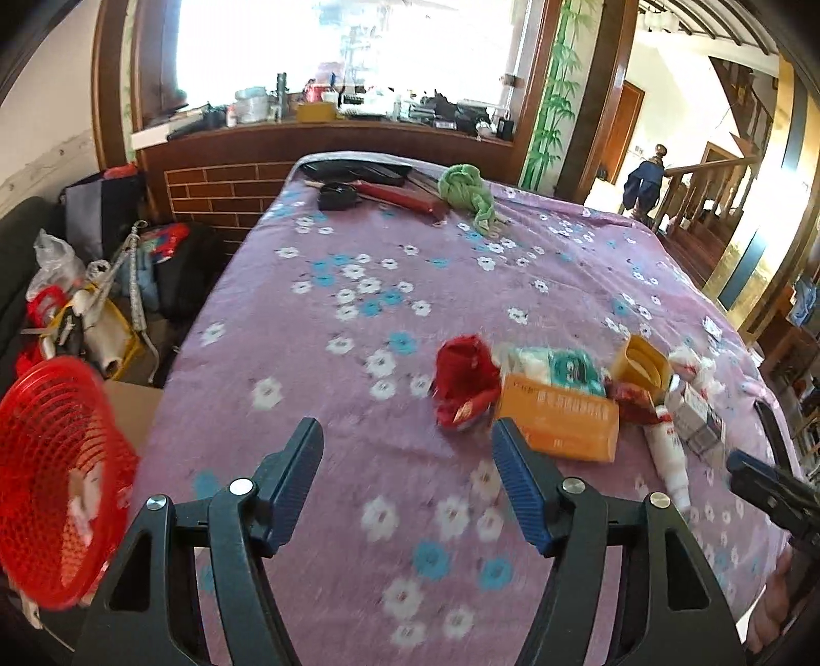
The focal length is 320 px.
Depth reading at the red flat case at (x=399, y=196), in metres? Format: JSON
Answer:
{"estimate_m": 0.44}
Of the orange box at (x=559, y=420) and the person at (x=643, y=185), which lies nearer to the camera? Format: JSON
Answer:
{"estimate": "orange box"}
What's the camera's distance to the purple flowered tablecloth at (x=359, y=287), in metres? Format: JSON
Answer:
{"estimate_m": 0.31}
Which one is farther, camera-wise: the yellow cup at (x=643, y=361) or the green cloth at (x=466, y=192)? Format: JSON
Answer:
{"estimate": "green cloth"}
